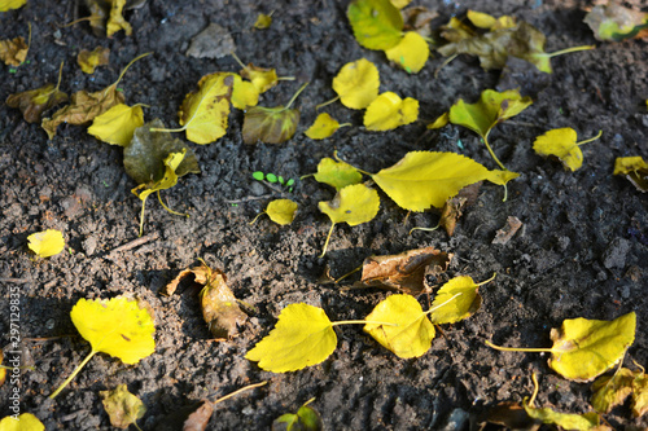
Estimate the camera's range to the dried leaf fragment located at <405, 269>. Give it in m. The camera is 0.527m from the dried leaf fragment located at <405, 269>.
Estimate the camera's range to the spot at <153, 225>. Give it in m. The camera is 0.559m from the spot at <153, 225>.
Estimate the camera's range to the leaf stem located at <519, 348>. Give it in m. The camera is 0.495m from the leaf stem located at <519, 348>.
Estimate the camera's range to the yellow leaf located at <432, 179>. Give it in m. The camera is 0.554m from the yellow leaf located at <432, 179>.
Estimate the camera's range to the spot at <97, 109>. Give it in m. The camera is 0.604m from the spot at <97, 109>.
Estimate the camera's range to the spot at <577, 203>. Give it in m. The camera is 0.562m from the spot at <577, 203>.
